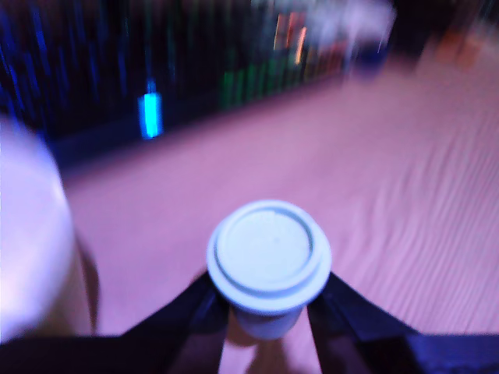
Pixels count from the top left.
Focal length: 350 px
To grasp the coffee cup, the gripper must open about 3.3 centimetres.
